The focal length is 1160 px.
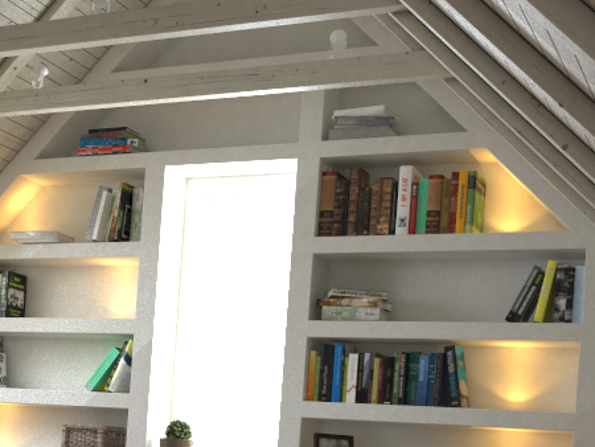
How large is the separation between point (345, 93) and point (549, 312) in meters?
1.27

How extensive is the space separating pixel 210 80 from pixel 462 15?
2.29m

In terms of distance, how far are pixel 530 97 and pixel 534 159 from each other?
123cm

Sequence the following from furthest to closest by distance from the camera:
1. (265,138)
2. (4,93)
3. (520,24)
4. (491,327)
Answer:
(265,138) > (4,93) > (491,327) > (520,24)

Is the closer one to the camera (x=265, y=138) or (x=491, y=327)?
(x=491, y=327)

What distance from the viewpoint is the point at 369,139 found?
4.74m

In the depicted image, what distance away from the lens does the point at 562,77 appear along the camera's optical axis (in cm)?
214

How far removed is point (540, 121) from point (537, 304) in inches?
75.5

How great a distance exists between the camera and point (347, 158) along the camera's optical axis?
4799mm

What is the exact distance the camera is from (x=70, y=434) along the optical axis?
4.92 metres

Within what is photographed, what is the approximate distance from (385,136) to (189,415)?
1.45 m

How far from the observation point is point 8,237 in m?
5.54

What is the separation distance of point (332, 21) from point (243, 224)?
2.99 ft

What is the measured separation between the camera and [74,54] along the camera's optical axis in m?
5.15

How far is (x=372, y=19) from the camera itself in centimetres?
485

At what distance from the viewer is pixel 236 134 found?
205 inches

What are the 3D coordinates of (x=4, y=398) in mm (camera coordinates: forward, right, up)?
(5126, -1317, -770)

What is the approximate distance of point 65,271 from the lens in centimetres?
538

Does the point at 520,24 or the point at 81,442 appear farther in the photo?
the point at 81,442

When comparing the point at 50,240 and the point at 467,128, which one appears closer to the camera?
the point at 467,128

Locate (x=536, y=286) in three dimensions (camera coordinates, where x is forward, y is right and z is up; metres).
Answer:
(4.41, 0.87, -0.24)

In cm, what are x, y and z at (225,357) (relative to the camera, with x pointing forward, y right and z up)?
(517, -32, -59)

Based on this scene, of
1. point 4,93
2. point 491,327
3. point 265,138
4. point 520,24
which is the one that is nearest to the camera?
point 520,24
